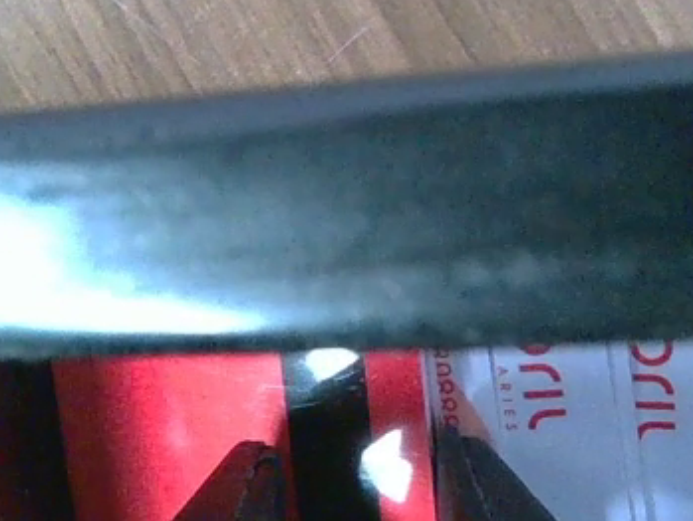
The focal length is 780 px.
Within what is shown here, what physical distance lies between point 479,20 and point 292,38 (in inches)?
1.00

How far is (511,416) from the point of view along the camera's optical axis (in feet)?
0.341

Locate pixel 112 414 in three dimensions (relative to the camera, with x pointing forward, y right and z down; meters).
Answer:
(0.113, -0.033, 0.022)

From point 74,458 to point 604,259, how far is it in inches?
3.80

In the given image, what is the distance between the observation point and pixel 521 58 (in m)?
0.099

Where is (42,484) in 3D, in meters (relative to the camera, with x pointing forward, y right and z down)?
(0.111, -0.042, 0.031)

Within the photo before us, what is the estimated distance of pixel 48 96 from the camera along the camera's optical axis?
4.46 inches

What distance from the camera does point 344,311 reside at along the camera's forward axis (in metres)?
0.043

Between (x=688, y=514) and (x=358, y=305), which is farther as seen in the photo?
(x=688, y=514)

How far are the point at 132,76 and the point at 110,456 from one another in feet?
0.180

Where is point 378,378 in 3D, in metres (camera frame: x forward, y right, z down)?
(0.104, 0.004, 0.015)

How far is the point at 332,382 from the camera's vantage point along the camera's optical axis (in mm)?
105

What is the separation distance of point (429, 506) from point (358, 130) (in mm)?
79

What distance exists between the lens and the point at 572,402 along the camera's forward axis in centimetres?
10.2

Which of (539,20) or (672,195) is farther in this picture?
(539,20)

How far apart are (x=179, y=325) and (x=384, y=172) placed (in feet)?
0.047

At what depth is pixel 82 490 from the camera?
4.60 inches

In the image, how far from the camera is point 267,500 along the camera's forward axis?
0.093 m

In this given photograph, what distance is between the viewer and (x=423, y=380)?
0.103 m

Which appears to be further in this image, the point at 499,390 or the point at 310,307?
the point at 499,390
